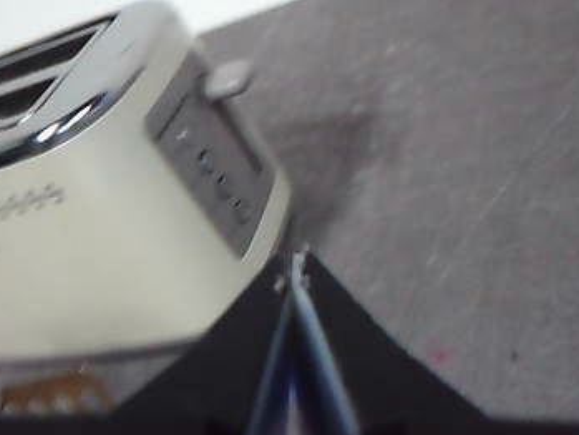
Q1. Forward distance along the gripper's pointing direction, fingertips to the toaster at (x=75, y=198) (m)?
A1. 0.245 m

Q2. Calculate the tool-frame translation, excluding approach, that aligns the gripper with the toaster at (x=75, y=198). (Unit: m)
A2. left by 0.113 m; down by 0.102 m

